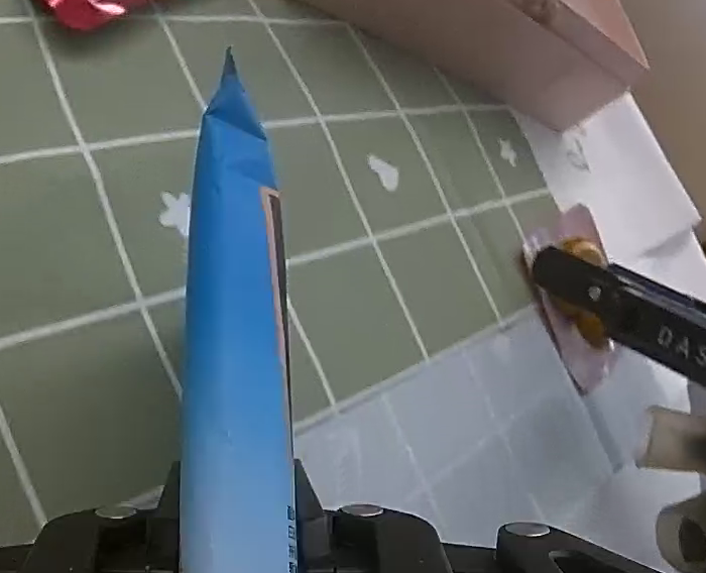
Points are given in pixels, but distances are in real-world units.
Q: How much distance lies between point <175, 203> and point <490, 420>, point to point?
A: approx 14.5 cm
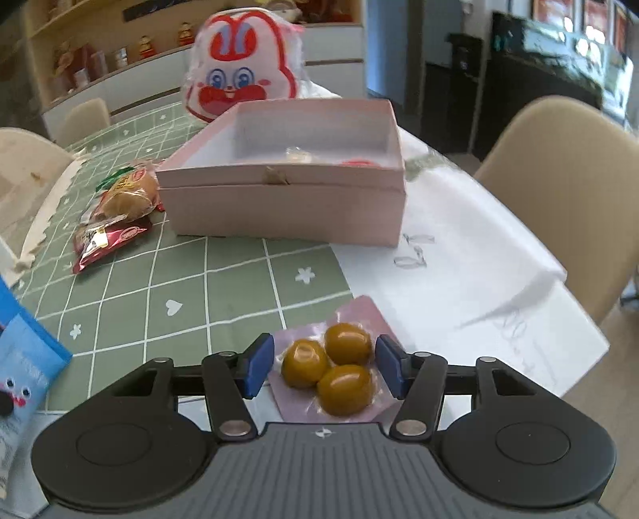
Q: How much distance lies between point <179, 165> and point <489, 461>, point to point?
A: approx 29.2 cm
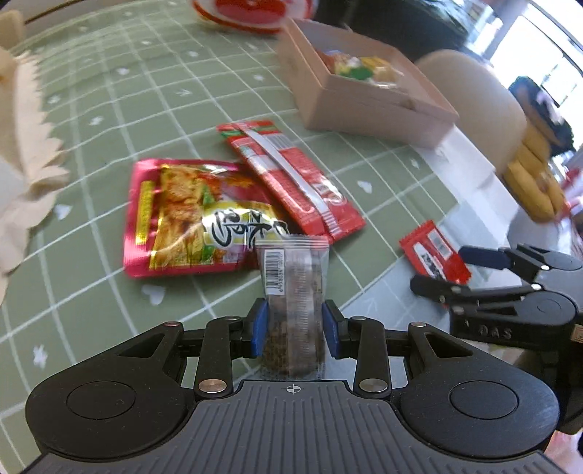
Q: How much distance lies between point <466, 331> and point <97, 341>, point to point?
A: approx 23.0 cm
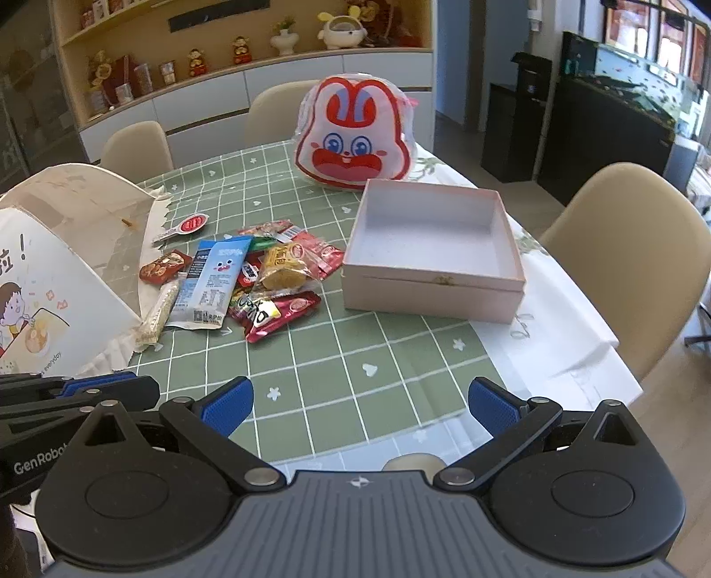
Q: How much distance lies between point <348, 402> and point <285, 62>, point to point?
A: approx 140.0 cm
